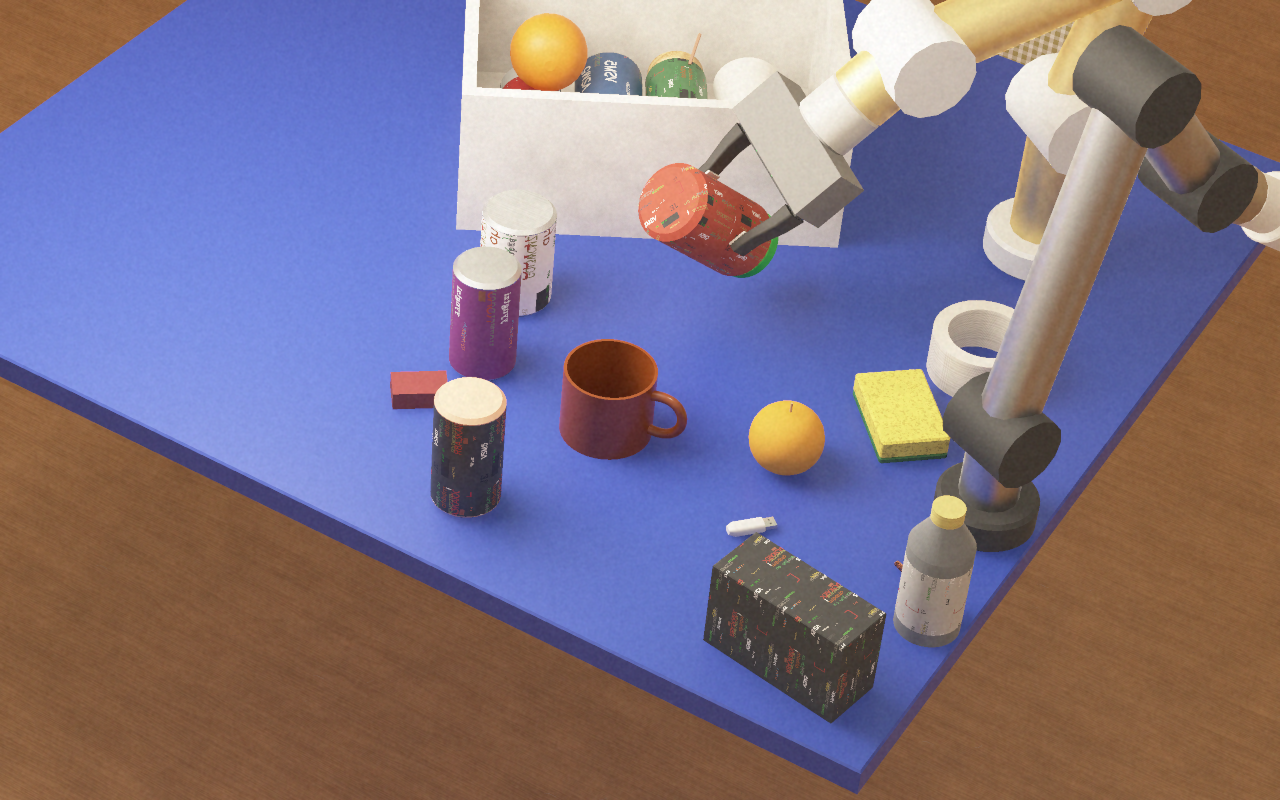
Question: What's the depth of the block seen at column 415, row 388 in this frame?
Answer: 2.85 meters

Question: what is distance of the can seen at column 524, row 239 to the camera
Answer: 2.91 meters

Question: So which is further, the spot at pixel column 359, row 33 or the spot at pixel column 1123, row 171?
Answer: the spot at pixel column 359, row 33

Question: How far is it from the bottle seen at column 935, row 576 over to the block seen at column 415, row 388?
Answer: 0.56 meters

Question: Camera-to-bottle seen at column 935, row 576 range?
Answer: 2.61 meters

